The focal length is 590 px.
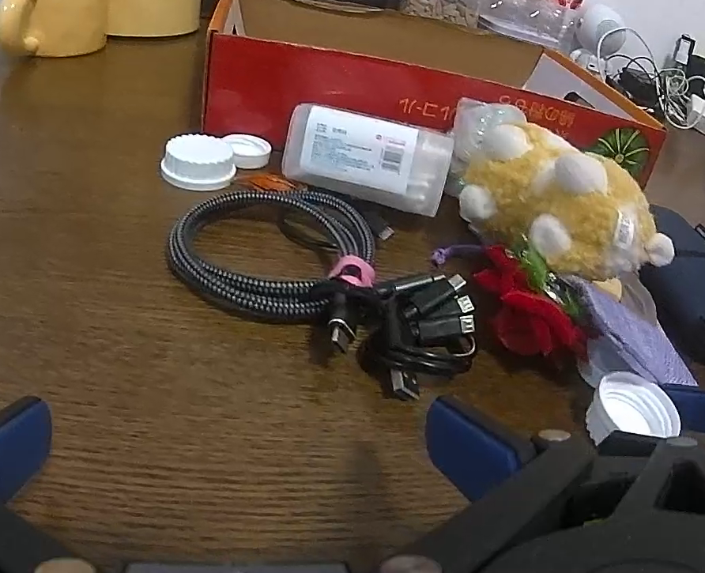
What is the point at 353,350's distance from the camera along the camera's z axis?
23.0cm

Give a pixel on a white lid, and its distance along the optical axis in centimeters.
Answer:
[631,413], 20.8 centimeters

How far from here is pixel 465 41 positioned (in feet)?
1.79

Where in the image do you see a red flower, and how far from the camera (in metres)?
(533, 318), 0.224 metres

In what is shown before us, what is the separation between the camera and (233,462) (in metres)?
0.18

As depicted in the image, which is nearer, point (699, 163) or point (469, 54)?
point (469, 54)

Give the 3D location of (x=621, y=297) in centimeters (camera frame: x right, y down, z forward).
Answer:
(14.3, 0.7, 28.9)

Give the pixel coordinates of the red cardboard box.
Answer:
(370, 99)

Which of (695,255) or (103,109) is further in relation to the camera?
(103,109)

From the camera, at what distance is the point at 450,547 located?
7.0cm

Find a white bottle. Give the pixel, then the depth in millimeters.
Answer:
[367,160], 287 millimeters

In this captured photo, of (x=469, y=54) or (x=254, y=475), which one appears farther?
(x=469, y=54)

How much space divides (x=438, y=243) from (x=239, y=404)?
156mm

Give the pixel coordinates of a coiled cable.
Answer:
(268,250)

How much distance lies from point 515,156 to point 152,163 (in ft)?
0.65

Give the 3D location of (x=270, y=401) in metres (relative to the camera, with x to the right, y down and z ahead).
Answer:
(-0.027, 0.040, 0.200)

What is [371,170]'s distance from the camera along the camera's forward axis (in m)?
0.29

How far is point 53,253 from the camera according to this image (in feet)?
0.77

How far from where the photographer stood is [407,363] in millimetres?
216

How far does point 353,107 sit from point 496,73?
0.29 meters

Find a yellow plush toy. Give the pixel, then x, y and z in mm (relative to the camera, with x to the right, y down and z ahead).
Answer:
(556, 201), at (85, -34, 234)

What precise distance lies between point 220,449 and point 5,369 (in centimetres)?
8.1

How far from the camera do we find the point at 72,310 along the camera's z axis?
0.21 metres
